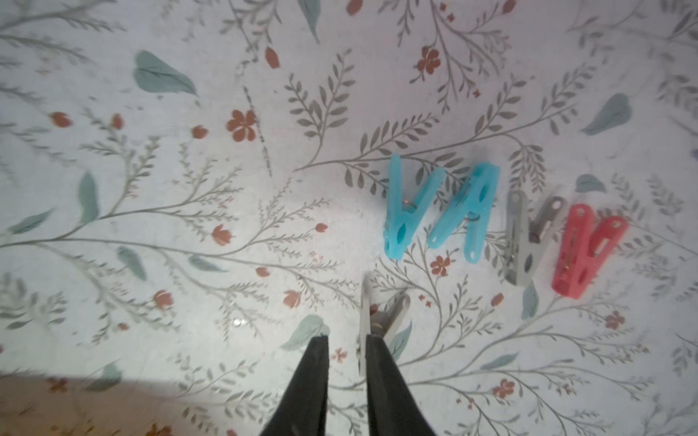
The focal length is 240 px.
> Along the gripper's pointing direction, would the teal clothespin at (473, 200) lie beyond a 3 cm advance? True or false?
true
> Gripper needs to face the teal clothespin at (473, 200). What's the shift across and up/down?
7.3 cm right and 3.1 cm up.
